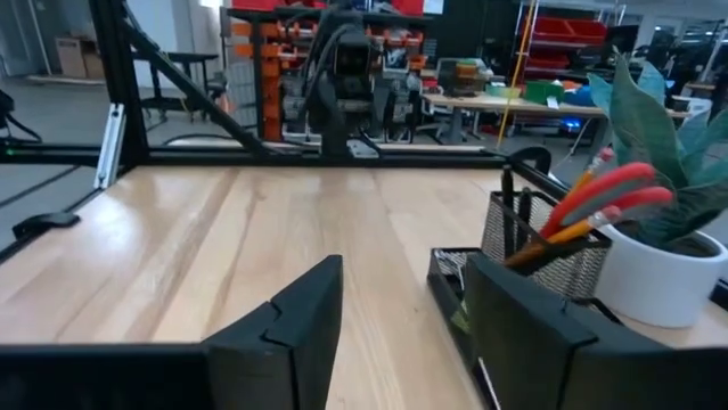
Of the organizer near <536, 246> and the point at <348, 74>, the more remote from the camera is the point at <348, 74>.
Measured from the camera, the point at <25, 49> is 4.49 metres away.
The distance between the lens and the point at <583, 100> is 2.30 metres.
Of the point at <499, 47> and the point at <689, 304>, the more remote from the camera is the point at <499, 47>.
